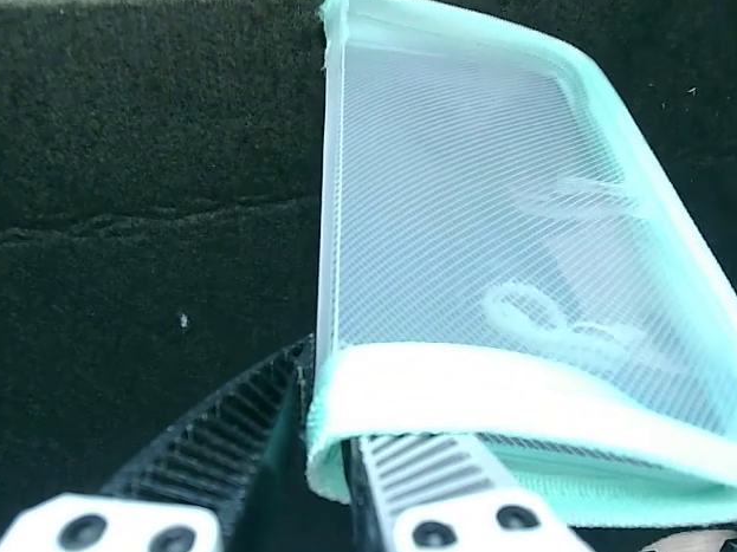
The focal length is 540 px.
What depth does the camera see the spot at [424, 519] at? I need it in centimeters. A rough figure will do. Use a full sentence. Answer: From the lens, the spot at [424, 519] is about 7 centimeters away.
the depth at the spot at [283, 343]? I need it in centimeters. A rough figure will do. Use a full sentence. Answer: The spot at [283, 343] lies at roughly 27 centimeters from the camera.
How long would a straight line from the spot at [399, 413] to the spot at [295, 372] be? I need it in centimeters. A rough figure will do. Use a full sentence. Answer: The actual distance between the spot at [399, 413] and the spot at [295, 372] is close to 3 centimeters.
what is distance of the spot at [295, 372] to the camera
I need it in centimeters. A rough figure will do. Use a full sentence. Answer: The depth of the spot at [295, 372] is 12 centimeters.
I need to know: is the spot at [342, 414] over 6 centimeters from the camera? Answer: Yes
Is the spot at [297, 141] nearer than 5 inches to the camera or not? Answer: No
